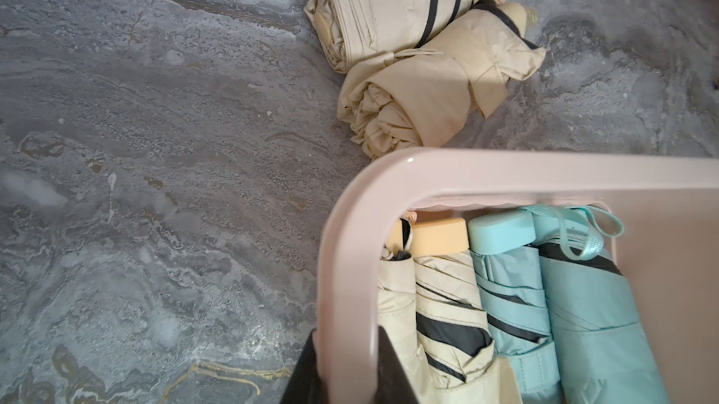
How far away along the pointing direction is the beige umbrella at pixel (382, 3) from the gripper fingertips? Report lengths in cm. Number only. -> 15
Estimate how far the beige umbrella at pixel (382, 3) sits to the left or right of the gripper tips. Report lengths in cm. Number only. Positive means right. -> 2
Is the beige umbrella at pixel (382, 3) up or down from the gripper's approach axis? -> up
